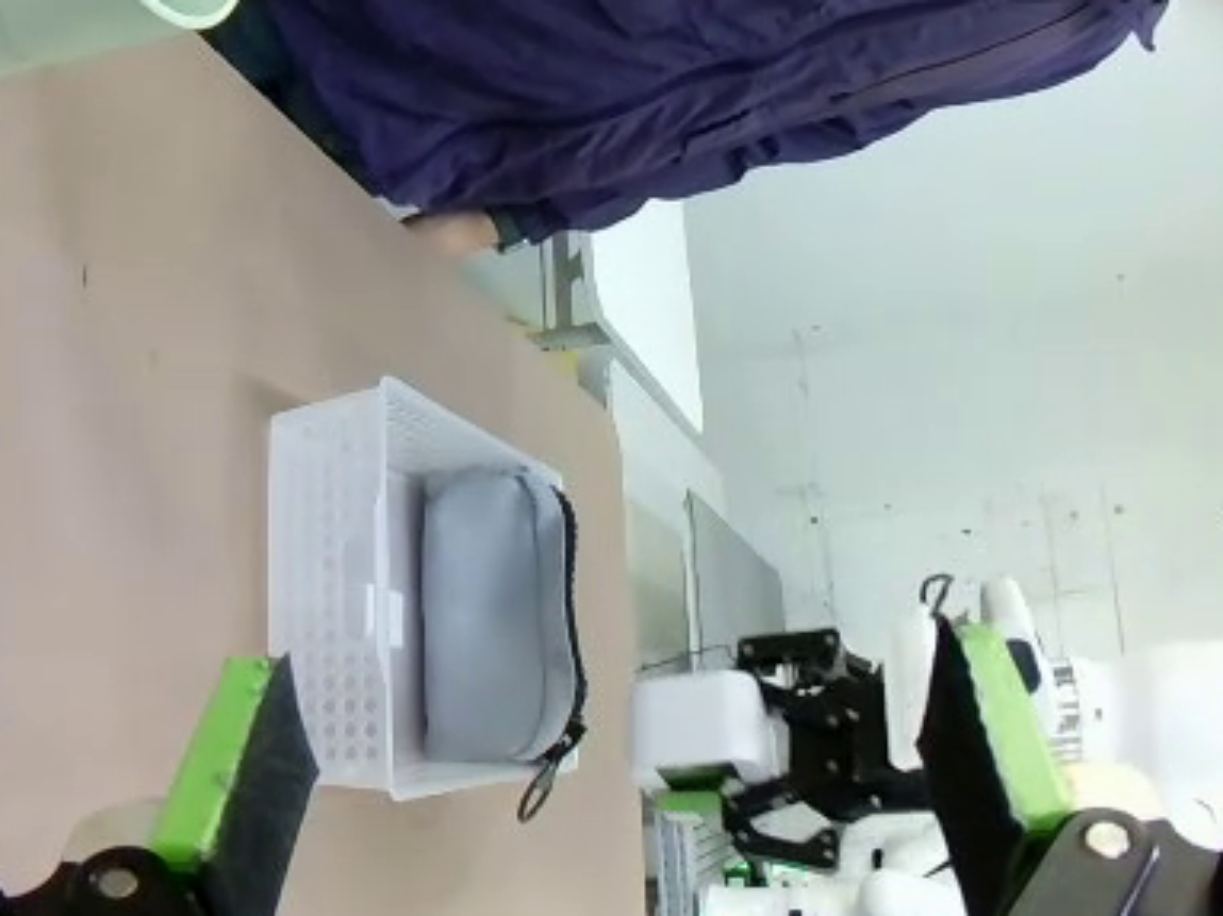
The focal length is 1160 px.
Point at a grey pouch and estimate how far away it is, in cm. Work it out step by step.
Position in the image: (502, 665)
Opposite edges: (421, 648), (574, 641)
Size in pixels = sqrt((574 - 421)**2 + (648 - 641)**2) = 153 px
Real size ~ 9.8 cm
Depth = focal length * real size / size in pixels = 1160 * 9.8 / 153 = 74.3 cm
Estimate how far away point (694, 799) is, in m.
0.57
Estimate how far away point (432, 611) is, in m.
0.72
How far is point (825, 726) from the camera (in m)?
0.57
